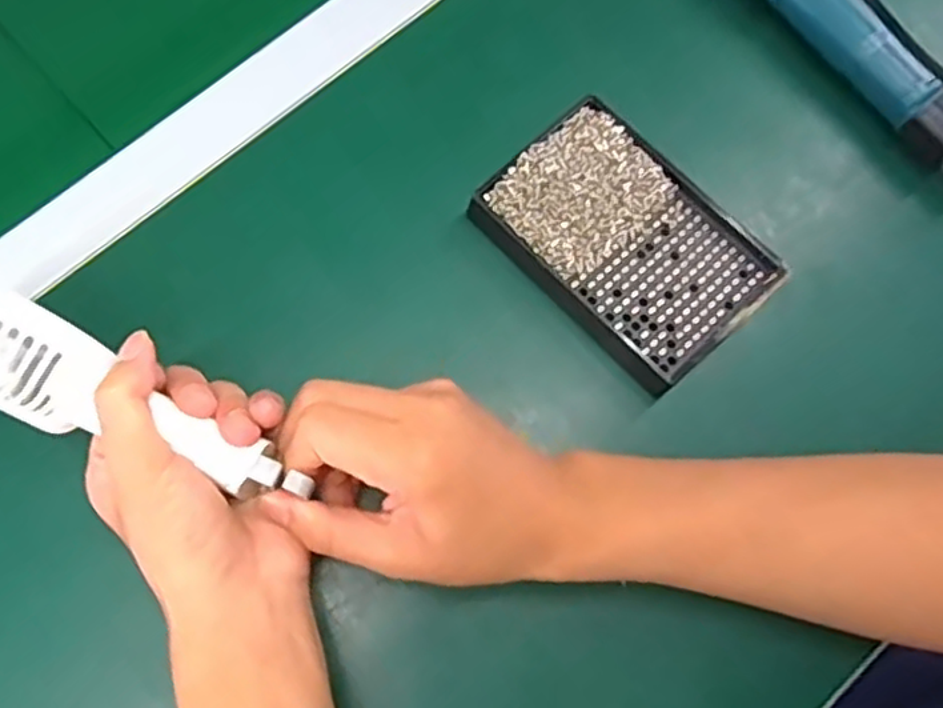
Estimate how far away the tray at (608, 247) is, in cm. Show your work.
Edge pixels: (526, 146), (724, 339)
Physical size ≈ 14.3 cm
Size in pixels = sqrt((724 - 526)^2 + (339 - 146)^2) = 277 px
Focal length ≈ 810 px
Distance = focal length * physical size / size in pixels = 810 * 14.3 / 277 = 41.8 cm
